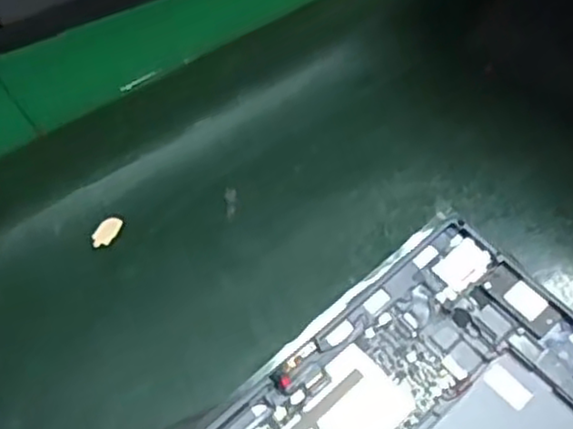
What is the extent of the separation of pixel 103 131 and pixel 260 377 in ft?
0.594

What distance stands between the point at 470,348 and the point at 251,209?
13.5 cm

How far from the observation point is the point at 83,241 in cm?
36.6

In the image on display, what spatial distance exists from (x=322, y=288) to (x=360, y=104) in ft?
0.403

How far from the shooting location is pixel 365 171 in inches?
16.13

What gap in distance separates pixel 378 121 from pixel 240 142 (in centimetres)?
8.5

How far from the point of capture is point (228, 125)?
1.336 ft

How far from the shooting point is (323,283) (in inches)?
14.47

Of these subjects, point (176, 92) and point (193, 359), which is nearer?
point (193, 359)

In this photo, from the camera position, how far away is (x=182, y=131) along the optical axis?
407 millimetres

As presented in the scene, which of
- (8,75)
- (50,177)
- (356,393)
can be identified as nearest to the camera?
(356,393)

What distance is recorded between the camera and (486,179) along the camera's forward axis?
412 mm

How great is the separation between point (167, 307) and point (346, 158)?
5.37 inches

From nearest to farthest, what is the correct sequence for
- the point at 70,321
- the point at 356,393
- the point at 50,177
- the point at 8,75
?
1. the point at 356,393
2. the point at 70,321
3. the point at 50,177
4. the point at 8,75

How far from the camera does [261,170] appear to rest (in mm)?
397

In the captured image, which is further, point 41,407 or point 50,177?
point 50,177

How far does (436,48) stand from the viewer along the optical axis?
1.443 ft

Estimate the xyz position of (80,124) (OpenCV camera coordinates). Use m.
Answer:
(-0.121, -0.053, 0.410)

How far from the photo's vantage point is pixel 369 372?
0.319 m

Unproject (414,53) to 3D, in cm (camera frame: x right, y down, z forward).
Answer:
(7.7, -9.8, 43.8)

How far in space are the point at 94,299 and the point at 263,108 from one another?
0.147 meters

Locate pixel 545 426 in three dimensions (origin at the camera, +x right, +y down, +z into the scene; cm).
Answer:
(11.5, 9.4, 31.8)
